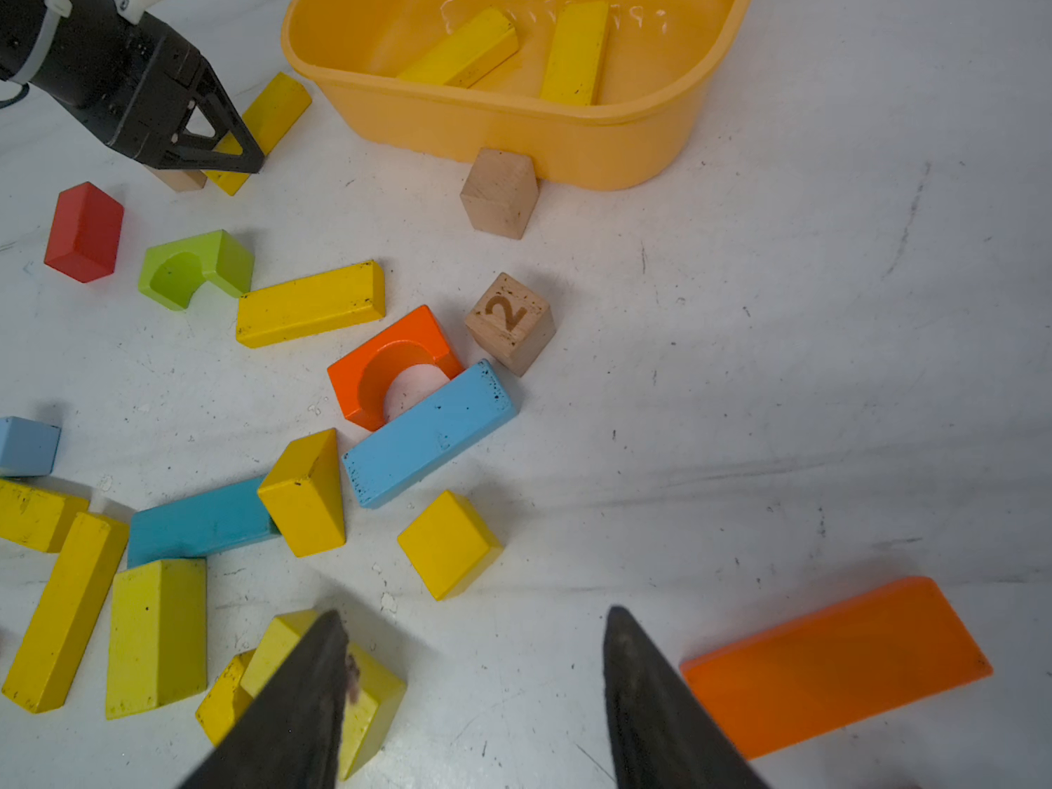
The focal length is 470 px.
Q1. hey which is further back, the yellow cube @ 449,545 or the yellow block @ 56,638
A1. yellow block

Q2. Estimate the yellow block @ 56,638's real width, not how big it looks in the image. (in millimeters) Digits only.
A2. 32

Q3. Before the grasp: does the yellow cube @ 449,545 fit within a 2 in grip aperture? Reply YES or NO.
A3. YES

